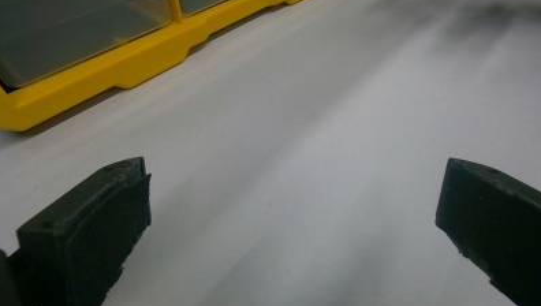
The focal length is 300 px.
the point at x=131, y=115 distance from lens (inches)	7.7
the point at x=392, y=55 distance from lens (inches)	9.9
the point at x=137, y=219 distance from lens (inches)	3.2
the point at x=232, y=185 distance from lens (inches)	6.4
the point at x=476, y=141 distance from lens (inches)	7.4
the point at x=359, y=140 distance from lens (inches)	7.4
